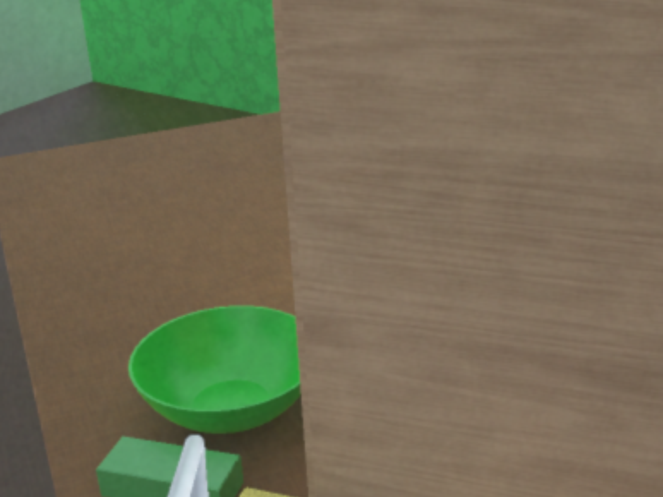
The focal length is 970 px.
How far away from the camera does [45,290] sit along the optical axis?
1221 millimetres

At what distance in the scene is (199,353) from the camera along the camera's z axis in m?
1.029

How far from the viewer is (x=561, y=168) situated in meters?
0.604

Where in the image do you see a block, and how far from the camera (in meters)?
(155, 470), 0.851 meters

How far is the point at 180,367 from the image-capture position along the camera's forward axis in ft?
3.324

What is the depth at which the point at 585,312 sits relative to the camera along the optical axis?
0.643 meters

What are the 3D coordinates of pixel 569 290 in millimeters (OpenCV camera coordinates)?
(158, 28, 639)

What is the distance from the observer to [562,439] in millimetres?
694

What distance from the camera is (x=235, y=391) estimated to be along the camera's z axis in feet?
3.280

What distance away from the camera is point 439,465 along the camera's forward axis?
0.743 meters
